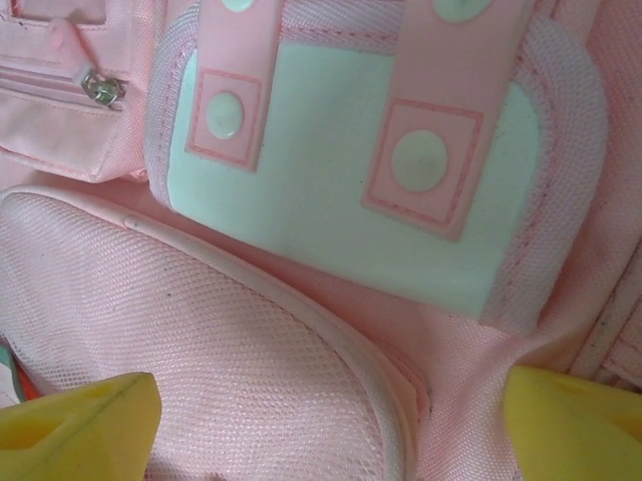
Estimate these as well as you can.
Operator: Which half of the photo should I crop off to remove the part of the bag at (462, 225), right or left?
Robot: right
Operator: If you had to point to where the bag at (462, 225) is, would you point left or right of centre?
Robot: right
